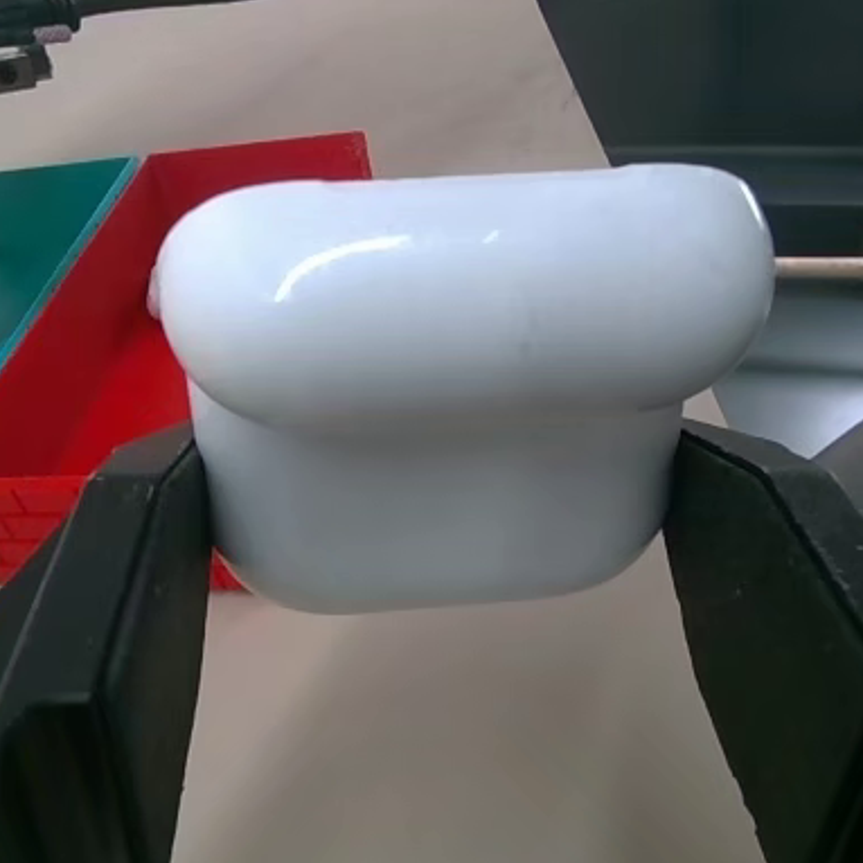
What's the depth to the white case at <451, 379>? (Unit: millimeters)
Around 72 mm
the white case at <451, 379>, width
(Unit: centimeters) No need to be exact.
Around 5 cm
